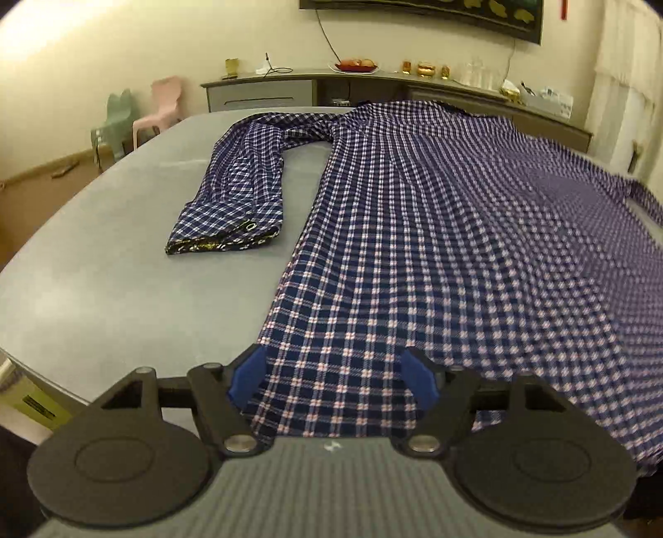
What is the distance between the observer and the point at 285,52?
1459 mm

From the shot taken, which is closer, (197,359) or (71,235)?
(197,359)

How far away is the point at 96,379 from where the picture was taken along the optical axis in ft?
0.609

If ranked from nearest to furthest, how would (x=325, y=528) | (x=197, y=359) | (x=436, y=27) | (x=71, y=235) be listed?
1. (x=325, y=528)
2. (x=197, y=359)
3. (x=71, y=235)
4. (x=436, y=27)

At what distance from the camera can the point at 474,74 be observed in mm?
1458

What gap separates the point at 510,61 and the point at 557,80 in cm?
39.7

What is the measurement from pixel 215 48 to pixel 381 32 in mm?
1007

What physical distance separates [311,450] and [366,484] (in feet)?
0.048

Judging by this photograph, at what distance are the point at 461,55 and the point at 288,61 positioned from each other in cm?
104.9

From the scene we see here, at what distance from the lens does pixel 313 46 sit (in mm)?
1436

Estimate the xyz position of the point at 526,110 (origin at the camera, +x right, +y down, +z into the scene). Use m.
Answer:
(1.137, -1.026, 1.374)

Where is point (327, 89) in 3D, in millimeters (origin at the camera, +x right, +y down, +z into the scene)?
(-31, -1075, 1487)

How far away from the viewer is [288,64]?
1509 mm

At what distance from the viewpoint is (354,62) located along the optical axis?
1.468 m

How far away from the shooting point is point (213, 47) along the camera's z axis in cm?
140.5

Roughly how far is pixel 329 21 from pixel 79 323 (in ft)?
6.301

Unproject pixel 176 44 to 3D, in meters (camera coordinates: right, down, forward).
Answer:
(-1.002, -1.533, 1.357)

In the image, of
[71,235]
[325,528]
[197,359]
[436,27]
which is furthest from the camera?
[436,27]

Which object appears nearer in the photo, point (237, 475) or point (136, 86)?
point (237, 475)

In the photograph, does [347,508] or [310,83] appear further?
[310,83]

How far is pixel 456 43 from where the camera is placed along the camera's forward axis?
4.421 ft

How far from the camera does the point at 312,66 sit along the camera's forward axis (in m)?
1.520

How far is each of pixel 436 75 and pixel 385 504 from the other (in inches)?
80.56
